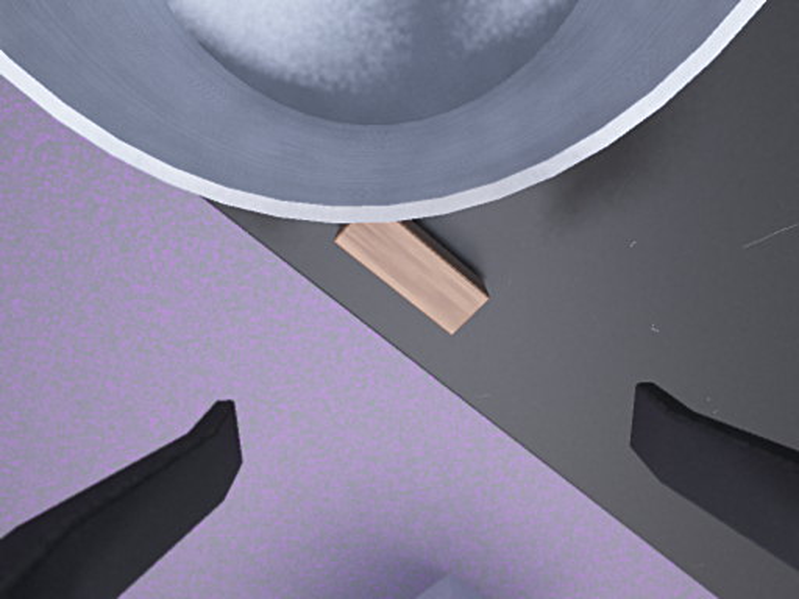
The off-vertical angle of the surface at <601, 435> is 90°.
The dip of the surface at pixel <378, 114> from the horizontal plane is 0°.
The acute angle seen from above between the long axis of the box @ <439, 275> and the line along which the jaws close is 43°.
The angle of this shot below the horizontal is 66°.
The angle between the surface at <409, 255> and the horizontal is 0°.
